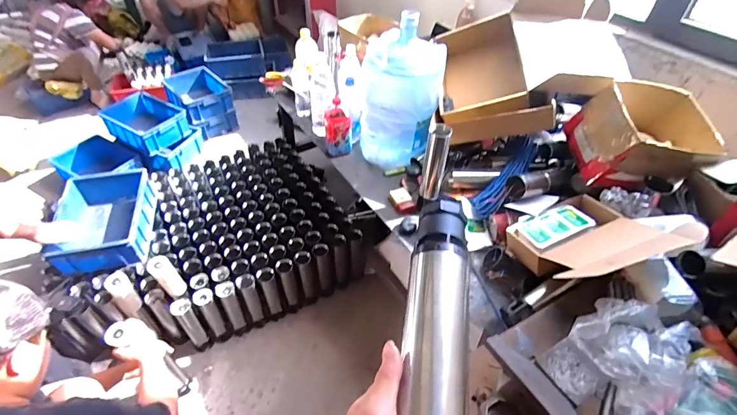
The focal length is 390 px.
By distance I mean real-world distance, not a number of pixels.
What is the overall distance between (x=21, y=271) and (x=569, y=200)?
229.8 cm

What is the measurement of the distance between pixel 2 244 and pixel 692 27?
3.052m

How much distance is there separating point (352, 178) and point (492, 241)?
533 mm

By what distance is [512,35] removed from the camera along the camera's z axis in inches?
54.46

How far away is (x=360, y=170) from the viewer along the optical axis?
1.472m

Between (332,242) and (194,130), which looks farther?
(194,130)

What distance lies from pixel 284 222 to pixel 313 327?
46.8cm

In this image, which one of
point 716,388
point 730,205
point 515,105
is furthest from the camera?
point 515,105

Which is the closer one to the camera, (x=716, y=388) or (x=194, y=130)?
(x=716, y=388)

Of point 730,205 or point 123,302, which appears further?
point 123,302

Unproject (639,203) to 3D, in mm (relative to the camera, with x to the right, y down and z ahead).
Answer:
(702, -9, 1021)

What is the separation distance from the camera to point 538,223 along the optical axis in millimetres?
1095

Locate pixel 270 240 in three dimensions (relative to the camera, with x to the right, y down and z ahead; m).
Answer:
(-0.415, 0.141, 1.665)

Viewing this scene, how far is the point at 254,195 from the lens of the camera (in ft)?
6.040

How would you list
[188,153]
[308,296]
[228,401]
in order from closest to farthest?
1. [228,401]
2. [308,296]
3. [188,153]

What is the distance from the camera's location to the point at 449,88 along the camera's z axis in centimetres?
156.1

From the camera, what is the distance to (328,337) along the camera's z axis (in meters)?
1.638

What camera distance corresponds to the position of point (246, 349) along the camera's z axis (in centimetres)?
160.9

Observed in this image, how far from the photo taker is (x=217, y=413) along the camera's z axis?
1.467 m

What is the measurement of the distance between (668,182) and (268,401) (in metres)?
1.514

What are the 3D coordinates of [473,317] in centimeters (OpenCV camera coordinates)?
(27.9, 29.2, 105.1)

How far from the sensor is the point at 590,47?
1391 mm

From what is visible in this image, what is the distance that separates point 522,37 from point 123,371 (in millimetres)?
1706
